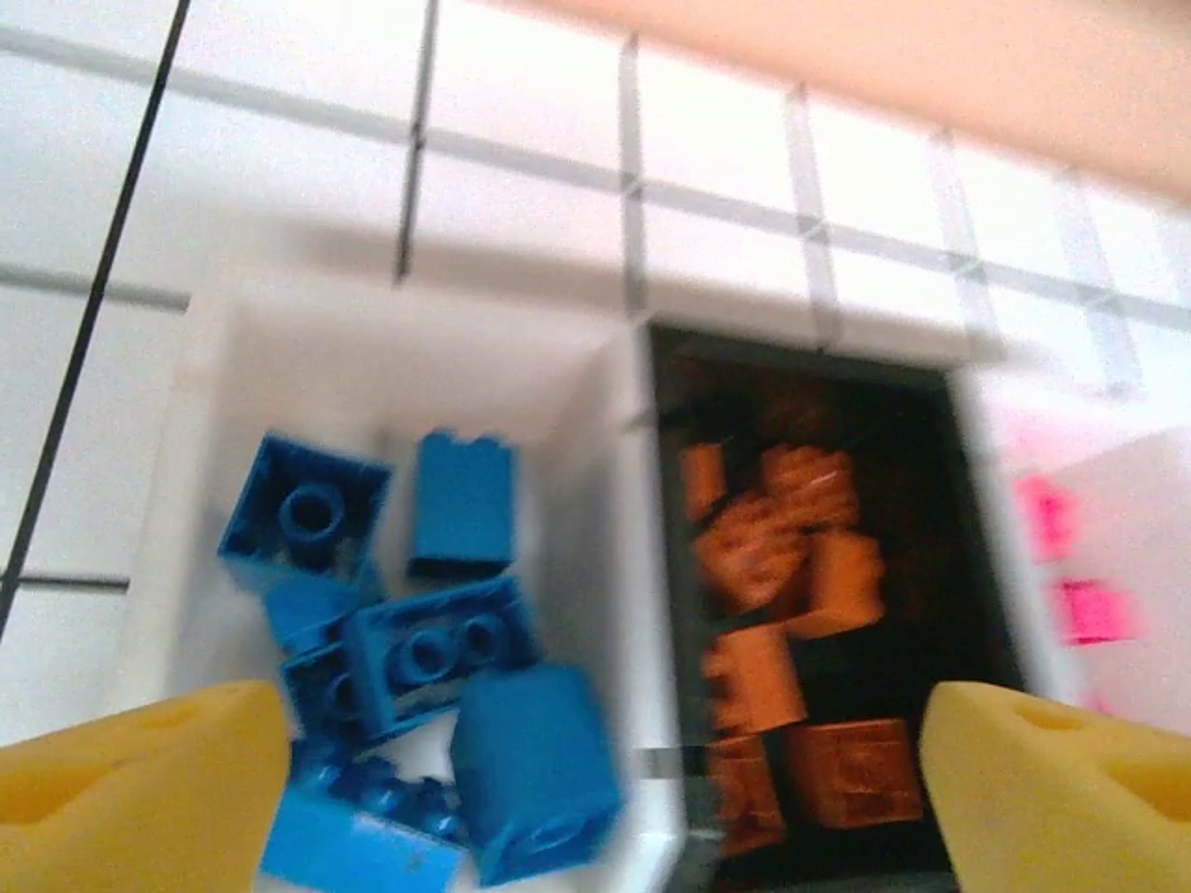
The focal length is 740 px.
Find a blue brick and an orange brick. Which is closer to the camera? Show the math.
Blue brick: pixel (531, 752), depth: about 17.6 cm
Orange brick: pixel (750, 813), depth: about 23.0 cm
Depths: 17.6 < 23.0
Closer to the camera: blue brick
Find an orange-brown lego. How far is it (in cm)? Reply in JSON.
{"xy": [853, 776], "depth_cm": 24.5}
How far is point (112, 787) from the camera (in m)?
0.07
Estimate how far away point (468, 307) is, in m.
0.20
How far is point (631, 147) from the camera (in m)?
0.35
